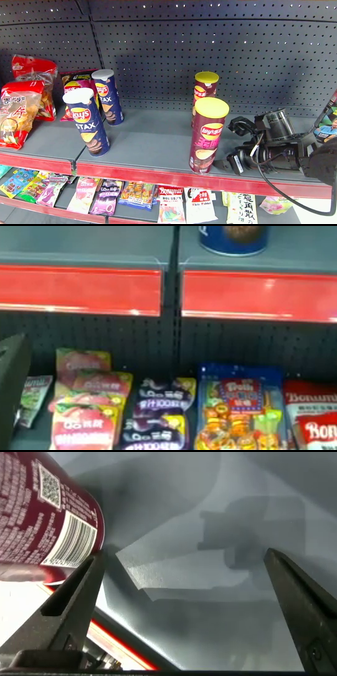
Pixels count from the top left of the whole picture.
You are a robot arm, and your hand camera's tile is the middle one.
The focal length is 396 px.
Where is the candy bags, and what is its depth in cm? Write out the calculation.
Position in the image: (132, 445)
Endpoints: (121, 434), (187, 440)
Apparent span = sqrt((187 - 121)^2 + (440 - 434)^2) = 66 px
Real span ≈ 11.7 cm
Depth = focal length * real span / apparent span = 396 * 11.7 / 66 = 70.2 cm
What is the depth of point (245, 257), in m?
0.348
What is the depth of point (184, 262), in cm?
34.4
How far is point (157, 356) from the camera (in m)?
0.807
